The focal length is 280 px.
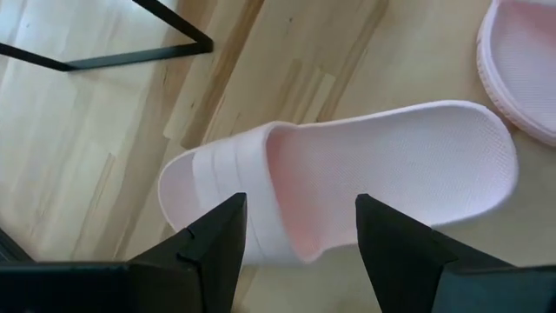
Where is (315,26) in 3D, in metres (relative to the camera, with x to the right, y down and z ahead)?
(0.029, -0.106, 0.226)

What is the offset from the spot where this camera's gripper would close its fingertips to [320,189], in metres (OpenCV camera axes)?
(0.019, 0.003, 0.093)

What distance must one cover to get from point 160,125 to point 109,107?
7.2cm

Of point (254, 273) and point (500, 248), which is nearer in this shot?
point (500, 248)

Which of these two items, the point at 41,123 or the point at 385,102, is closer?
the point at 385,102

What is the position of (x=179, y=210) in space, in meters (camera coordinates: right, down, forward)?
(-0.083, 0.043, 0.231)

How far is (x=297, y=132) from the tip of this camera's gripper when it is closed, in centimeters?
10.1

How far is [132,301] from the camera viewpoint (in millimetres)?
38

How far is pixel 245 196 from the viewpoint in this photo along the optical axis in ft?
0.34

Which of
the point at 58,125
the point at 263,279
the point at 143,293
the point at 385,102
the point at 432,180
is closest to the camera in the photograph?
the point at 143,293

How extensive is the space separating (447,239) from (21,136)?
17.92 inches

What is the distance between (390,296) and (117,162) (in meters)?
0.30

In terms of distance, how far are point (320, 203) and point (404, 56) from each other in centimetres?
12.4

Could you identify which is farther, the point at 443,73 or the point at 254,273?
the point at 254,273

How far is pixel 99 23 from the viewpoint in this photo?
302 millimetres

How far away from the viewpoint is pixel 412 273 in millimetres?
66

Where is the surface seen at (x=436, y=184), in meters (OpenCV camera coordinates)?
(0.099, 0.016, 0.177)

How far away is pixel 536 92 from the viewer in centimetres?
16.9

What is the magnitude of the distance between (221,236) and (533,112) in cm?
19.6

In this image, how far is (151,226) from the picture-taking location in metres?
0.28

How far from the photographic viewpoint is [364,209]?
0.09 meters

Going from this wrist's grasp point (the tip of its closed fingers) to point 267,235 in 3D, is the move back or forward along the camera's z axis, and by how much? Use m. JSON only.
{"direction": "forward", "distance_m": 0.062}

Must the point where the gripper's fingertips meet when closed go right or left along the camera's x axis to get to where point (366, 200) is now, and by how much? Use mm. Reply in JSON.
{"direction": "right", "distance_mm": 19}

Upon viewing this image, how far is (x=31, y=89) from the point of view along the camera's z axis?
33.8cm

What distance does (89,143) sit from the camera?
0.31 meters

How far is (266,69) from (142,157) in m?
0.15

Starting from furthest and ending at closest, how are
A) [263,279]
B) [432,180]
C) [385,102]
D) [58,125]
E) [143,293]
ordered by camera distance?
[58,125]
[263,279]
[385,102]
[432,180]
[143,293]
